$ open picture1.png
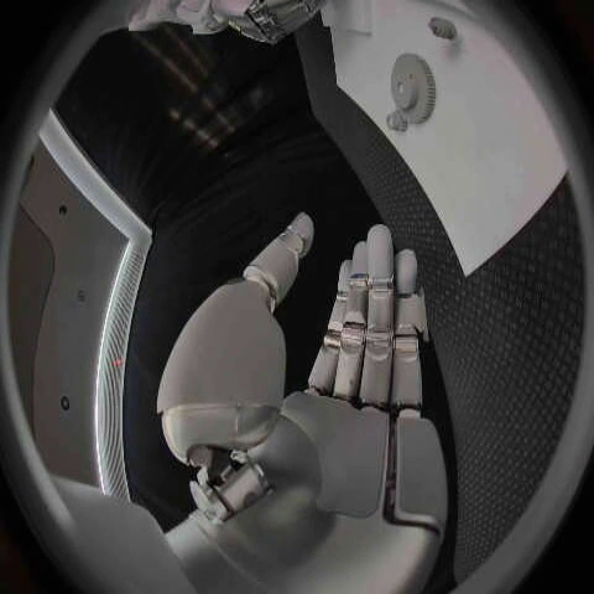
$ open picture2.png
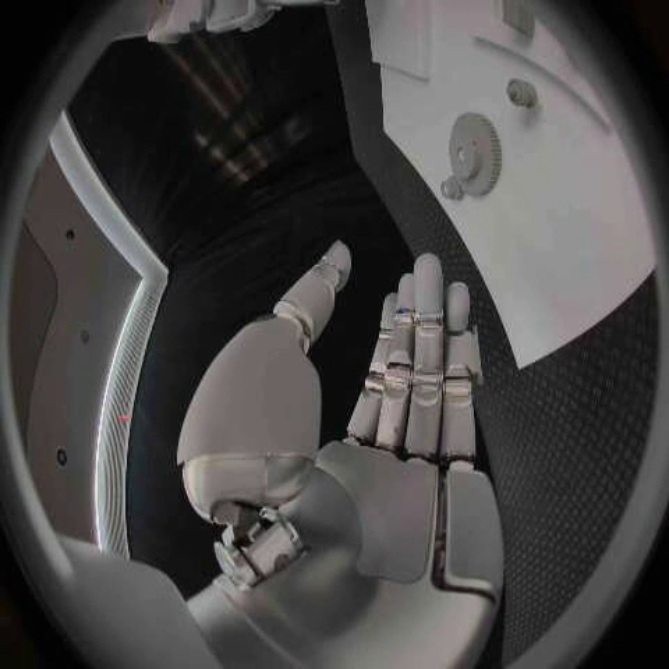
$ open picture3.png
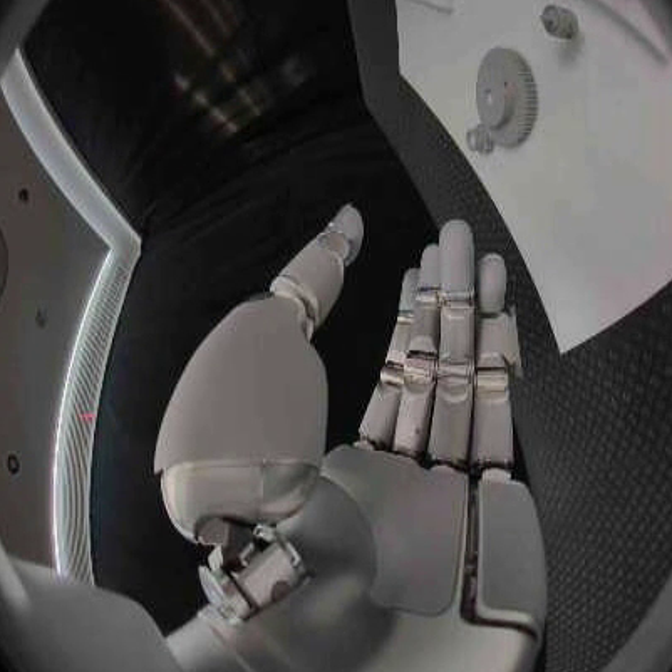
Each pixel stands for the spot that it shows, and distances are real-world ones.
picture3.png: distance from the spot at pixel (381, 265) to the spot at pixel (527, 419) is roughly 56.0 cm
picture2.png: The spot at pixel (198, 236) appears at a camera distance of 128.5 cm.
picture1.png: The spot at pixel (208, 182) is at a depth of 118.5 cm.
